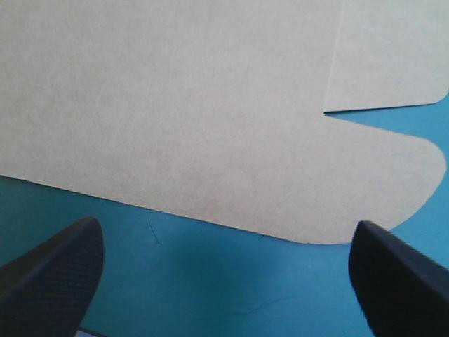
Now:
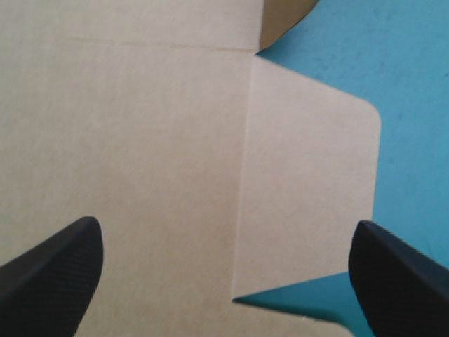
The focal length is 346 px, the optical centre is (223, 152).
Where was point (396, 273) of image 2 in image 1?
on the gripper
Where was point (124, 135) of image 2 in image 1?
out of view
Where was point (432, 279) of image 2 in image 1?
on the gripper
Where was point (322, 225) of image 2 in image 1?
[407, 65]
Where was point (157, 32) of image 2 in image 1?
out of view
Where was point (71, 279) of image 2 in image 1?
on the gripper
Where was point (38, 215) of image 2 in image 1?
[143, 22]
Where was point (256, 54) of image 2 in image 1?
out of view
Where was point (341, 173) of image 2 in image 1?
[425, 26]
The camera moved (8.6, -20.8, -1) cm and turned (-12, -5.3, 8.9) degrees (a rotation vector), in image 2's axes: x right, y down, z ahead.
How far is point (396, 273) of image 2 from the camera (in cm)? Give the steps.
Match in image 1: it moves with the camera, so can't triangulate
Depth by eye: about 9.4 cm
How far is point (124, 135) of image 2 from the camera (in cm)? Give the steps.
Match in image 1: out of view, so can't triangulate
Depth by eye: about 27.4 cm
